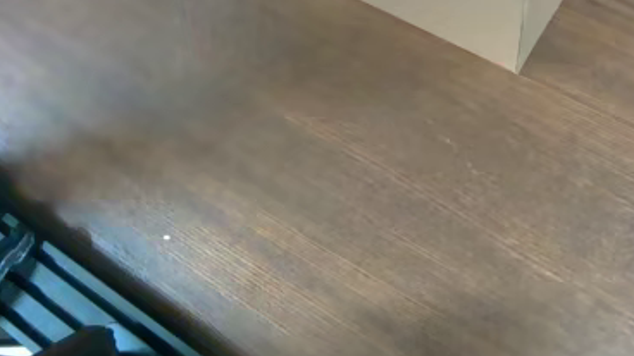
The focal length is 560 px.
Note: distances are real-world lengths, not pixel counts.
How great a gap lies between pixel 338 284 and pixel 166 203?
0.445ft

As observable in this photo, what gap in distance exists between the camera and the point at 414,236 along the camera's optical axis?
1.138 ft

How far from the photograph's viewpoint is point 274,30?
414 millimetres

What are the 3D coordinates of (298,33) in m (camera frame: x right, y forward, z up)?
(-0.012, 0.407, 0.105)

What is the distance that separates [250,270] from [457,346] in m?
0.139

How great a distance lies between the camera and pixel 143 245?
40.0 cm

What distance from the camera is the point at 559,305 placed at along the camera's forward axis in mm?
312

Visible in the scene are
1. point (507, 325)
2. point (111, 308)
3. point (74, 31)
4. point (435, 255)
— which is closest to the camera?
point (507, 325)

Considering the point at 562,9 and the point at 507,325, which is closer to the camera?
the point at 507,325

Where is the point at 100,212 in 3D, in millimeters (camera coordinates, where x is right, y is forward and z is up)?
(-150, 417, -24)

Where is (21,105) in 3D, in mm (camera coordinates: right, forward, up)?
(-226, 462, 57)

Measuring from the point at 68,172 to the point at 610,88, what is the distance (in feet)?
1.258

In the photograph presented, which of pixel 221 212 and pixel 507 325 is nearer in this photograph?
pixel 507 325

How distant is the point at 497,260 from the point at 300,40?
0.207 meters

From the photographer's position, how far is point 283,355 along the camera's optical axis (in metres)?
0.353

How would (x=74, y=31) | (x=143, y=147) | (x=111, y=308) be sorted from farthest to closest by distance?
1. (x=74, y=31)
2. (x=143, y=147)
3. (x=111, y=308)

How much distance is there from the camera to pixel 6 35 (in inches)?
19.13

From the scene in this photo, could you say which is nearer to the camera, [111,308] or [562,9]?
[562,9]

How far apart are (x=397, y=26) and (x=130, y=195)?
0.222 m

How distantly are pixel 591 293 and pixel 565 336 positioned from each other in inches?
1.14

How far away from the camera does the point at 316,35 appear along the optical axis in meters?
0.403

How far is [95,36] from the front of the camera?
45.9 centimetres

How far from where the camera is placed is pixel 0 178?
0.449 meters
